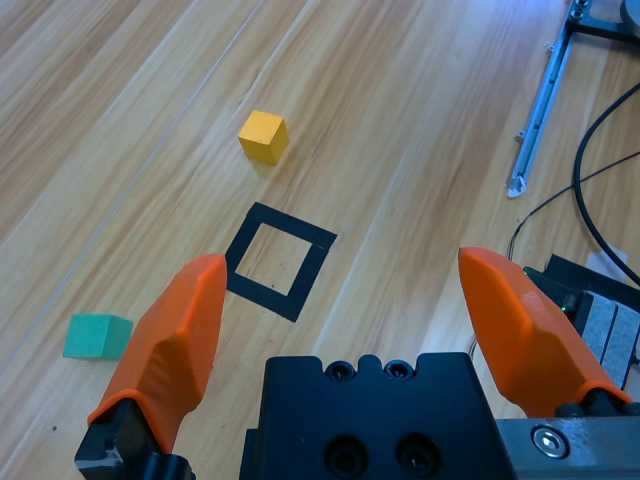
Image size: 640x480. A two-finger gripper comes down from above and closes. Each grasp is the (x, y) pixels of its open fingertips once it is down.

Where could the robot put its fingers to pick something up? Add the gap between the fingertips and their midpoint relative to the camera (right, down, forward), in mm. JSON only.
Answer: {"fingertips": [[255, 175], [274, 112]], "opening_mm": 89, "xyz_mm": [-63, -117, 459]}

